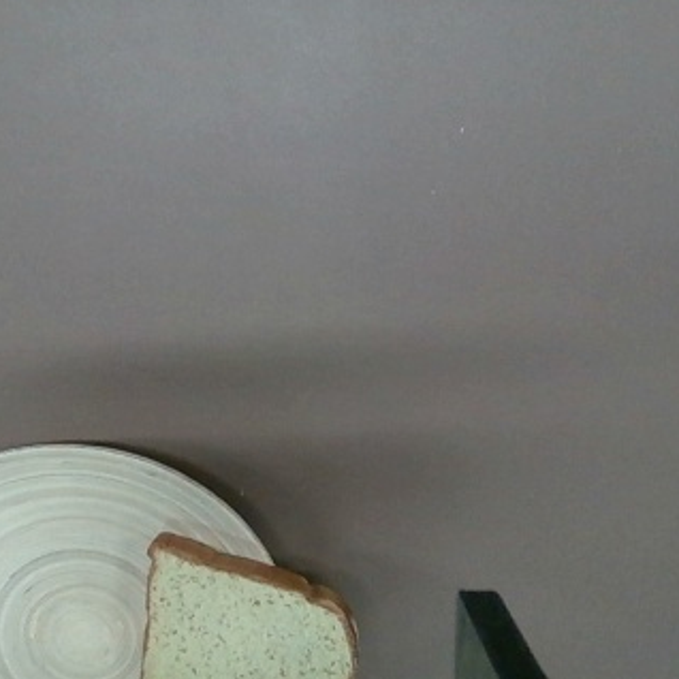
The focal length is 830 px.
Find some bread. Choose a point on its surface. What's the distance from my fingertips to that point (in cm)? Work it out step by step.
Where the fingertips would meet: at (215, 606), depth ≈ 16.4 cm
Bread: at (248, 641), depth ≈ 52.7 cm
Forward = object depth - fingertip depth = 52.7 - 16.4 = 36.3 cm
Right of the fingertips ≈ -0.1 cm
Down from the fingertips ≈ 16.0 cm
Straight-line distance = √(forward² + right² + down²) = √(36.3² + (-0.1)² + 16.0²) = 39.7 cm
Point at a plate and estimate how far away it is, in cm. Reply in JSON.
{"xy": [43, 530], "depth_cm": 55.8}
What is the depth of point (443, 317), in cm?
54.9
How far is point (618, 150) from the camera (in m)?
0.530
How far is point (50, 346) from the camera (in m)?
0.556
